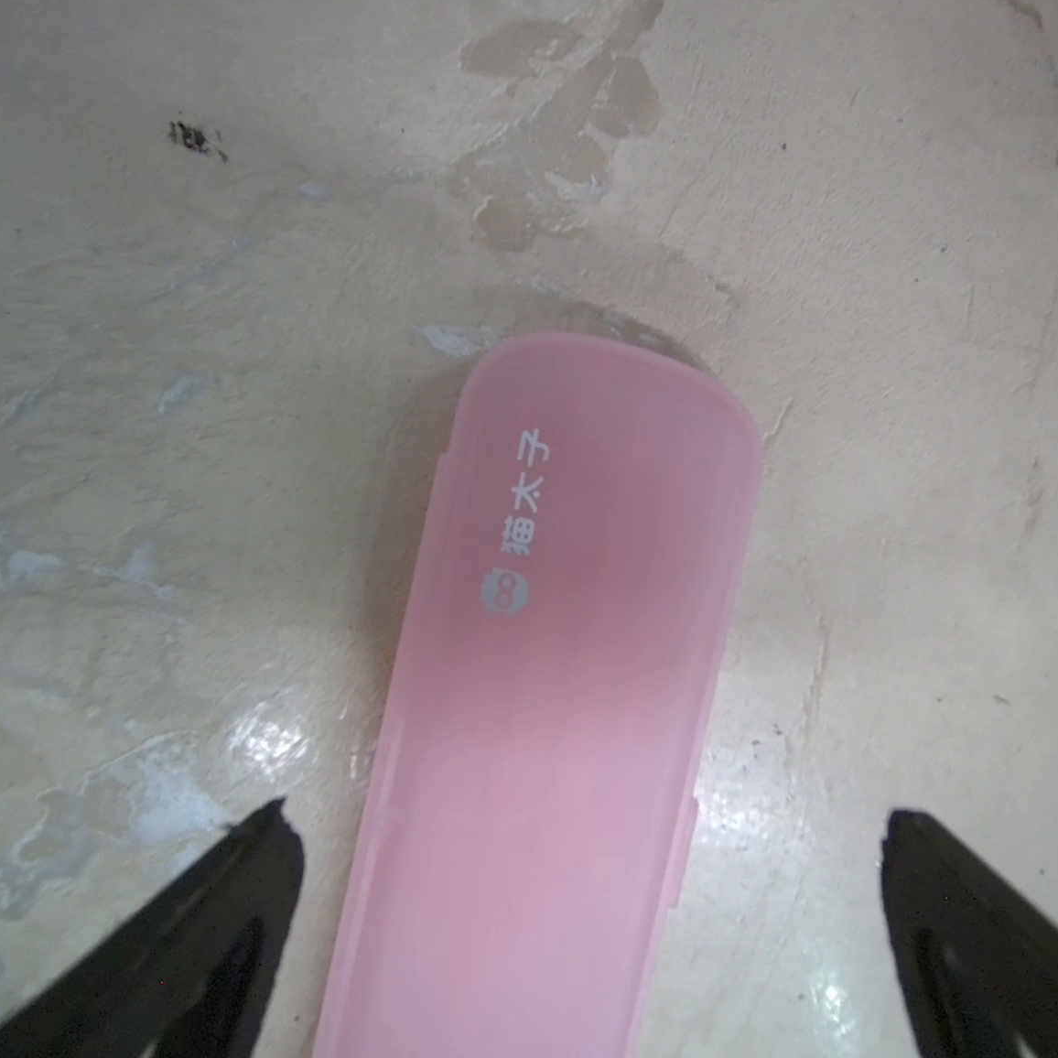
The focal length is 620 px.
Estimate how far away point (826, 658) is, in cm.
17.2
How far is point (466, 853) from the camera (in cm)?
13.6
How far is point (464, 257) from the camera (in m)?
0.148
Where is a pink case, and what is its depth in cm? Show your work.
Location: (530, 812)
Endpoints: (391, 684), (699, 749)
Span in pixels = √((699 - 391)² + (749 - 684)²) = 315 px
Actual span ≈ 7.2 cm
Depth = focal length × actual span / span in pixels = 620 × 7.2 / 315 = 14.2 cm
